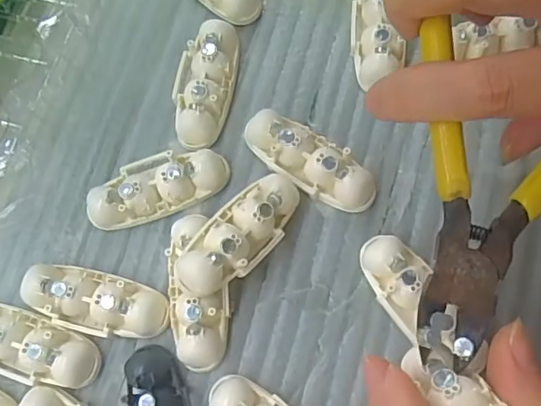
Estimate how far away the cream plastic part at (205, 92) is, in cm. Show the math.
Opposite edges: (219, 19), (189, 149)
Actual size ≈ 6.1 cm
Apparent size = √((219 − 189)² + (149 − 19)²) = 133 px
Focal length ≈ 560 px
Distance = focal length × actual size / apparent size = 560 × 6.1 / 133 = 25.7 cm
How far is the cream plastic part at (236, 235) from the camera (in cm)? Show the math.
Opposite edges: (291, 181), (182, 290)
Actual size ≈ 6.3 cm
Apparent size = √((291 − 182)² + (290 − 181)²) = 154 px
Distance = focal length × actual size / apparent size = 560 × 6.3 / 154 = 22.9 cm
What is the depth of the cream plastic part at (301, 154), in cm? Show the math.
Opposite edges: (244, 128), (376, 195)
Actual size ≈ 6.4 cm
Apparent size = √((376 − 244)² + (195 − 128)²) = 148 px
Distance = focal length × actual size / apparent size = 560 × 6.4 / 148 = 24.2 cm
